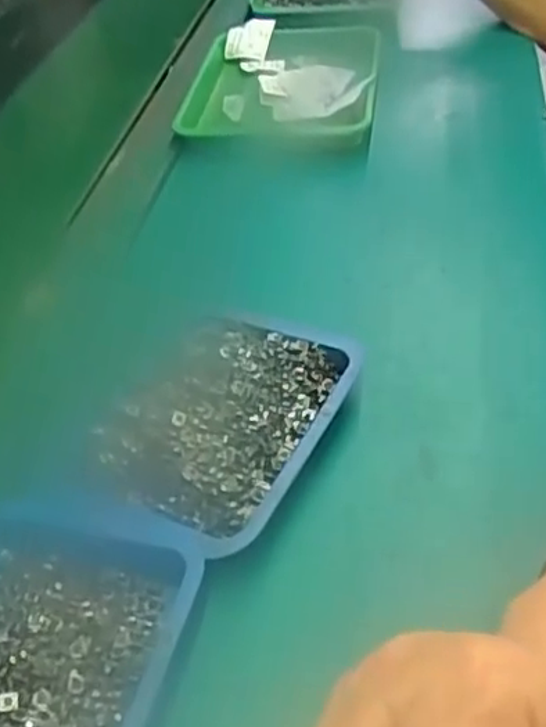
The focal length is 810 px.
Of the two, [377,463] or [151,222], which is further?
[151,222]

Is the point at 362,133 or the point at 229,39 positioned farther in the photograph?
the point at 229,39

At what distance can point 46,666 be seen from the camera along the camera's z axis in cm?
33.4

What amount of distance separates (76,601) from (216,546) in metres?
0.065

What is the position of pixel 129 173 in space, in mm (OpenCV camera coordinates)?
(-115, -152, 646)

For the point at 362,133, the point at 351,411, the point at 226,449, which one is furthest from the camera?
the point at 362,133

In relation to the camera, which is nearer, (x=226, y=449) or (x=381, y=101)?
(x=226, y=449)

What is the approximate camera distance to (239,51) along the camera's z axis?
795 millimetres

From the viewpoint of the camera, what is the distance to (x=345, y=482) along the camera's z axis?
0.398m

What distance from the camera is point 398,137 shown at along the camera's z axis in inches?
31.37

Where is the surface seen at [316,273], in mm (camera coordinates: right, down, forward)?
(37, -77, 687)

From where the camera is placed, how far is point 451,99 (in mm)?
790

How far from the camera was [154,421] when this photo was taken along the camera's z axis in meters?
0.401

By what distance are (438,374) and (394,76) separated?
0.448 meters

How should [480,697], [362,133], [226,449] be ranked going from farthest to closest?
[362,133] → [226,449] → [480,697]

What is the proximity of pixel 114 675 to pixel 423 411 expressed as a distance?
20.6 cm

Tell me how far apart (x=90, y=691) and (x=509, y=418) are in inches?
9.65

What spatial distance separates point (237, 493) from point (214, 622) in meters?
0.058

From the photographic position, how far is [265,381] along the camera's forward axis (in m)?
0.420

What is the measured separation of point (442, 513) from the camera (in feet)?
1.289

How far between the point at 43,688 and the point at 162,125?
476 millimetres

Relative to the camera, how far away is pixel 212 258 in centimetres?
68.0

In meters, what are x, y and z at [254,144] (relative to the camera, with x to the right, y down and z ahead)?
(-0.015, -0.177, 0.647)
